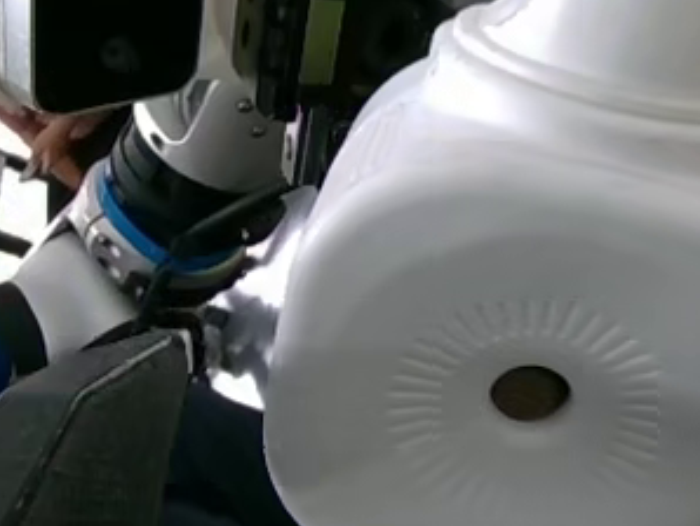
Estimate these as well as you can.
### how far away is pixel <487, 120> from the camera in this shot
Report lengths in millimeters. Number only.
86

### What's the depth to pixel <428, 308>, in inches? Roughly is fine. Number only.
4

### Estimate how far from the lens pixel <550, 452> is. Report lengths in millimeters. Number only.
99

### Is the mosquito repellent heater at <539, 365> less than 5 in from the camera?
yes

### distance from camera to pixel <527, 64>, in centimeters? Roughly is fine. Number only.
8

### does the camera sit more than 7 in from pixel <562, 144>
no

